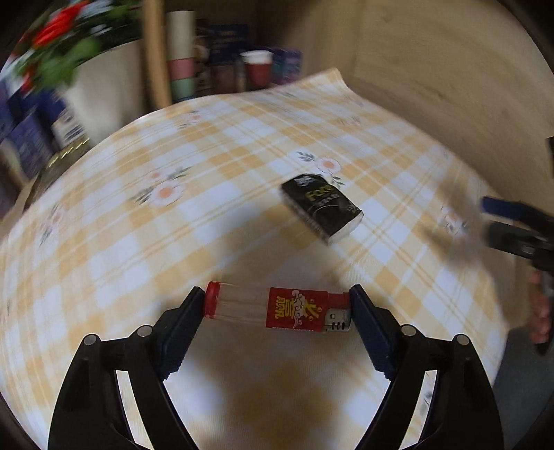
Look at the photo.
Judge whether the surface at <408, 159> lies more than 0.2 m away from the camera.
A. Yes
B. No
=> A
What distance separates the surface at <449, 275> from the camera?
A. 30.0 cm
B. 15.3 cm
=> B
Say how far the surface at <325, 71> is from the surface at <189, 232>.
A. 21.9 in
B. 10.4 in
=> A
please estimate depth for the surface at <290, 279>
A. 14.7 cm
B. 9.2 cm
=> A
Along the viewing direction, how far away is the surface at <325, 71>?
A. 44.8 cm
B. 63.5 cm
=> A
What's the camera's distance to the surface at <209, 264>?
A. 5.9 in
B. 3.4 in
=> A
